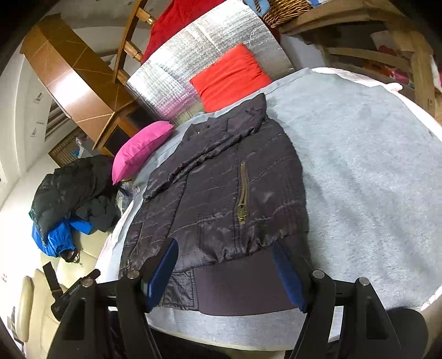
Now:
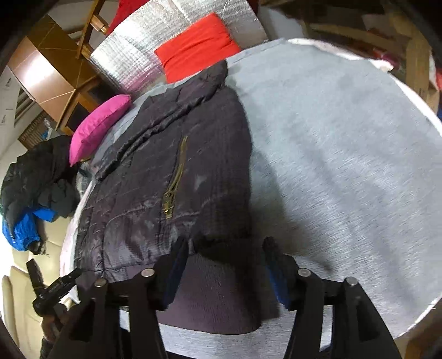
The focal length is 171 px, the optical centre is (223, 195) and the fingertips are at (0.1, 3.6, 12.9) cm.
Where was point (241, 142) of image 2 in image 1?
[295, 167]
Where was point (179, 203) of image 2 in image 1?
[252, 212]
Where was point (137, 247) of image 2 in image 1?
[211, 249]
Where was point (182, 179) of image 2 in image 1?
[250, 195]
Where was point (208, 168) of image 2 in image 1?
[273, 187]
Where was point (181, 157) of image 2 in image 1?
[242, 178]
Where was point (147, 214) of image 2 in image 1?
[219, 222]
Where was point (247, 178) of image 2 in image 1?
[303, 193]
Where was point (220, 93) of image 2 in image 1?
[267, 126]
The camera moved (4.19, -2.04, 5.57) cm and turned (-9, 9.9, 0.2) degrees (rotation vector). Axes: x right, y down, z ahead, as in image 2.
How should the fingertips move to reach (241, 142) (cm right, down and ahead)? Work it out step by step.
In image 1: (295, 167)
Lens distortion: too large to triangulate
Depth by eye ≈ 16.7 cm
Right of the camera ≈ 1.8 cm
Down from the camera ≈ -5.4 cm
Offset = (right, down, depth) − fingertips = (1.8, -5.4, 16.7) − (0.1, 3.6, 12.9) = (1.7, -9.0, 3.8) cm
Would the fingertips close on that exact spot? no
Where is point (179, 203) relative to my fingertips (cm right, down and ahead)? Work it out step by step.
In image 1: (252, 212)
Lens distortion: small
Without the rotation = (252, 212) rotated by (9, -9.9, -0.2) degrees = (222, 185)
Shift in x = 222 − 179 = 43 px
Pixels from centre = 222 − 223 = -1 px
Depth = (focal length × move right − pixels from centre × move ahead) / shift = (171 × 4.19 − (-1) × 5.57) / 43 = (716.49 − (-5.57)) / 43 = 722.06 / 43 = 16.8 cm
Right of the camera ≈ -4.5 cm
Down from the camera ≈ 0.8 cm
Offset = (right, down, depth) − fingertips = (-4.5, 0.8, 16.8) − (0.1, 3.6, 12.9) = (-4.6, -2.8, 3.9) cm
Would the fingertips close on that exact spot? no
